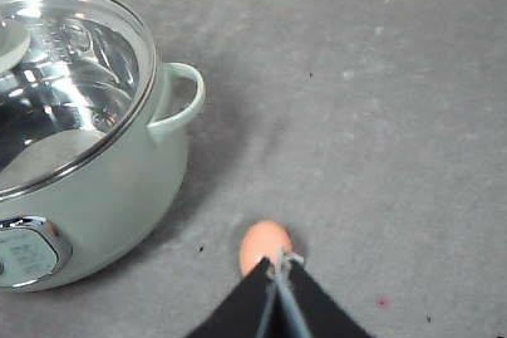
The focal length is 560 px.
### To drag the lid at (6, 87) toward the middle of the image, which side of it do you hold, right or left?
right

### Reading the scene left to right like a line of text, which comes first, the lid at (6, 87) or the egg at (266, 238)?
the lid

